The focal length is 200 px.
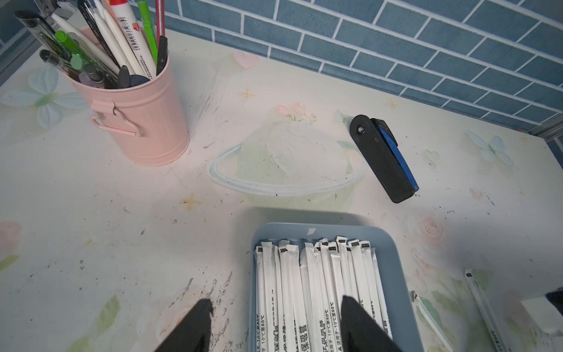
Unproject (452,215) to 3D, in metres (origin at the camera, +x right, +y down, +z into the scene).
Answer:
(0.319, 0.045, 0.353)

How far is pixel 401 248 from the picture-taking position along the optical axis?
0.304m

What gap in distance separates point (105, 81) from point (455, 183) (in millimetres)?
554

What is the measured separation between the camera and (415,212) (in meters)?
0.338

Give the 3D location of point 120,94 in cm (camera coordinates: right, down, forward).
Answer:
(-13.8, -7.9, 17.7)

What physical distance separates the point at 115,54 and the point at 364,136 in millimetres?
360

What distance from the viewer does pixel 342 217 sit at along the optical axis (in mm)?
301

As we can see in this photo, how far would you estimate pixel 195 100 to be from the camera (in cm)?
33.3

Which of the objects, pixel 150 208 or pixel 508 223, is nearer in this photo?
pixel 150 208

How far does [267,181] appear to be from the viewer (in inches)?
11.77

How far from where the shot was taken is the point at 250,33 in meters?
0.419

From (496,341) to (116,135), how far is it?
1.810ft

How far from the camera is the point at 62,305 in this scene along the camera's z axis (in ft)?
0.640

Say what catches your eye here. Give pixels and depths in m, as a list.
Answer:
- straws [307,289]: 0.238 m

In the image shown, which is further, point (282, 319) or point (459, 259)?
point (459, 259)

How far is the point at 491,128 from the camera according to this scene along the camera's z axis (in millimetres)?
504

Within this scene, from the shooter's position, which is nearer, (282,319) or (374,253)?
(282,319)

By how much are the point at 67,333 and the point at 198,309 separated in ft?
0.695
